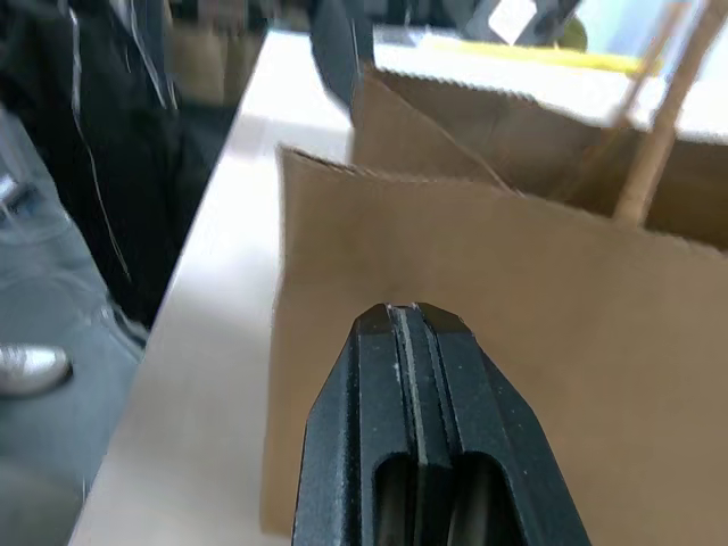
Would point [444, 520] be more than 1 inch from the camera in this shot? Write 1 for yes and 0 for no.
1
Camera-to-point [342, 388] range? [inches] Use a full sentence.
From the viewpoint of this photo, point [342, 388] is 2.7 inches away.
What's the distance to point [410, 369] from the camera position? [inches] Use a full sentence.
Seen from the camera, point [410, 369] lies at a depth of 2.7 inches.
